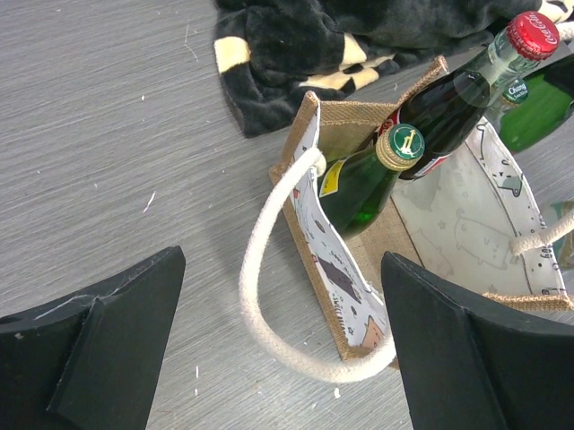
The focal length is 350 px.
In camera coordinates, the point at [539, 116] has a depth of 35 centimetres.
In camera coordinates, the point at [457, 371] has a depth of 8 centimetres.
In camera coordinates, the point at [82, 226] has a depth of 34 centimetres.
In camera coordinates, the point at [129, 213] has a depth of 35 centimetres.
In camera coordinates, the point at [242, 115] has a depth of 39 centimetres.
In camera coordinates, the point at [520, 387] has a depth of 6 centimetres.
